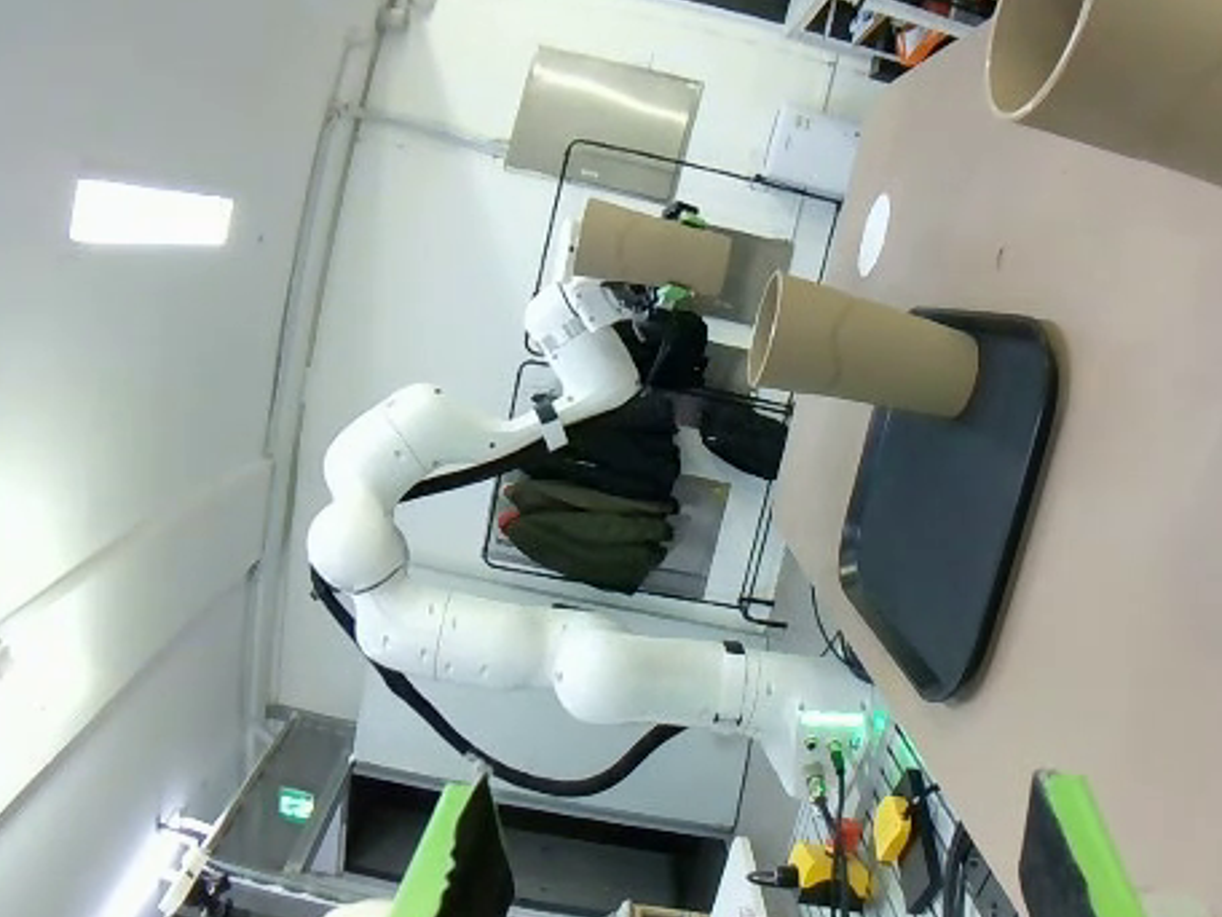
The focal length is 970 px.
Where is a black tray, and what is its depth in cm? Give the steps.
Location: (944, 489)
Endpoints: (893, 658), (997, 314)
Span in pixels = sqrt((997 - 893)**2 + (658 - 314)**2) = 359 px
True span ~ 26.7 cm
Depth = focal length * true span / span in pixels = 970 * 26.7 / 359 = 72.1 cm
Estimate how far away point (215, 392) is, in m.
3.309
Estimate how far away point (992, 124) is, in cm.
75.1
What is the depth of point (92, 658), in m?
2.683
